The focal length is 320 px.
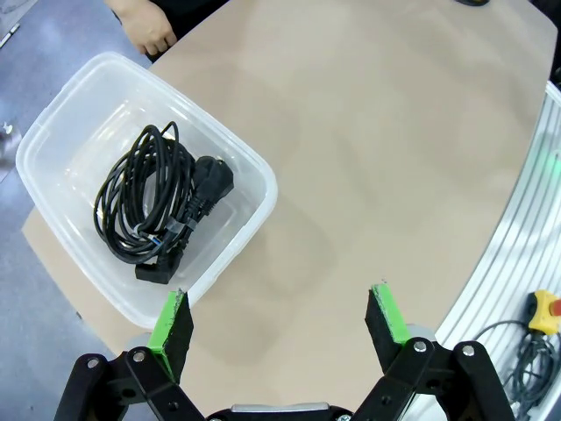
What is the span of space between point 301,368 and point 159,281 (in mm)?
209

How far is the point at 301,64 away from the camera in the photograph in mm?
464

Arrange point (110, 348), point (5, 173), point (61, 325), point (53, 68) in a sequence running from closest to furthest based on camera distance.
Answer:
point (110, 348), point (61, 325), point (5, 173), point (53, 68)

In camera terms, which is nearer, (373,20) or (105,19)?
(373,20)

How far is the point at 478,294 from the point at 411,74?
426 millimetres

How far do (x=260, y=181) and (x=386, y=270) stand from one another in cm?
20.5

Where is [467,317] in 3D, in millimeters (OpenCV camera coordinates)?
(361, 196, 516)

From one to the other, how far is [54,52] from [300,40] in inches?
84.93

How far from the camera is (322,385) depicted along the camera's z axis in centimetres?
36.9

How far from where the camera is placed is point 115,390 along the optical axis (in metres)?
0.09

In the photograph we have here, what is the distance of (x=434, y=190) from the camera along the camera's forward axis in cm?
41.8

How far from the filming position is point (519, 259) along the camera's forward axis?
0.54 meters

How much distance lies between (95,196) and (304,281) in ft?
1.06

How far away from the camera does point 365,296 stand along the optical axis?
1.284ft

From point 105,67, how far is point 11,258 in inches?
65.38

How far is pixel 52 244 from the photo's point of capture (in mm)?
415

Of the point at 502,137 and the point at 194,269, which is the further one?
the point at 502,137

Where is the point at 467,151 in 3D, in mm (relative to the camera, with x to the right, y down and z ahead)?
(293, -100, 430)

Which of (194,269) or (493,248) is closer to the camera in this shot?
(194,269)

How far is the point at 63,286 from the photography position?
40.1 centimetres

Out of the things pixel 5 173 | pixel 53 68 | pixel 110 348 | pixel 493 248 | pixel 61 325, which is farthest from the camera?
pixel 53 68

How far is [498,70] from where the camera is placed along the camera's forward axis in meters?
0.47

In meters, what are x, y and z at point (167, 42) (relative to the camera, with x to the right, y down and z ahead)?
(-0.219, -0.338, 0.531)
